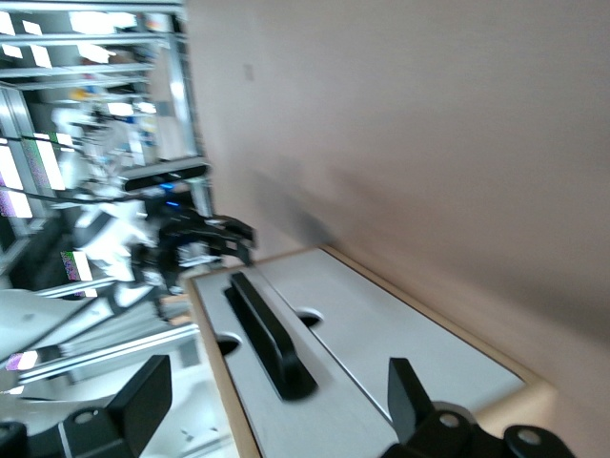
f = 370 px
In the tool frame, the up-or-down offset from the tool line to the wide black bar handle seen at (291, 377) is 0.057 m down.
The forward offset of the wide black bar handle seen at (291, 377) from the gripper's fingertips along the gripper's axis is 0.095 m.
